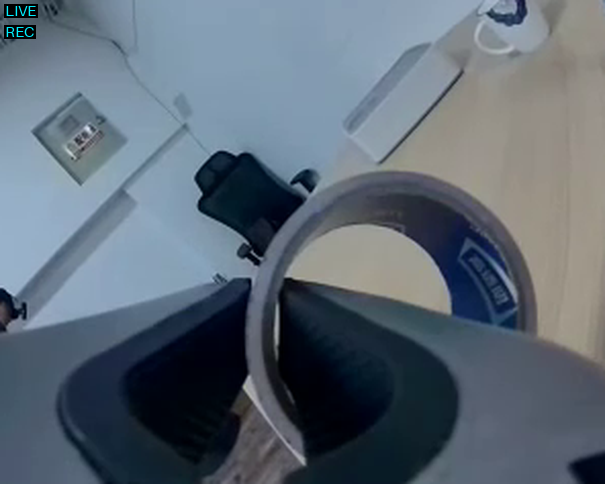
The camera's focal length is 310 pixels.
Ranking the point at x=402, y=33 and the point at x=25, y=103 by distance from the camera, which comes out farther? The point at x=25, y=103
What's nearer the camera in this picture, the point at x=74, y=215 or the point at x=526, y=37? The point at x=526, y=37
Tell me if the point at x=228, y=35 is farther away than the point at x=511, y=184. Yes
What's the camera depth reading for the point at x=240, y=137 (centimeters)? 200.0 cm
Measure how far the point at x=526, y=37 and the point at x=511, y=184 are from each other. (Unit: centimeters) 24.3 cm
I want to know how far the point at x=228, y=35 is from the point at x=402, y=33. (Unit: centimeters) 84.2 cm
